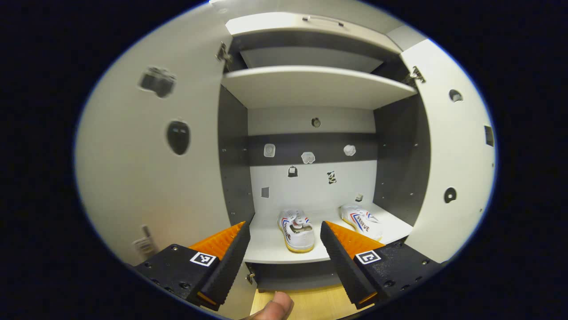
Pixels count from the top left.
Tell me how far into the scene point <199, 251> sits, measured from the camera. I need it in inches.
3.0 inches.
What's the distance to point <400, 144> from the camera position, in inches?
13.5 inches from the camera.
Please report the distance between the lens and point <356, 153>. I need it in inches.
I'd say 20.2 inches.
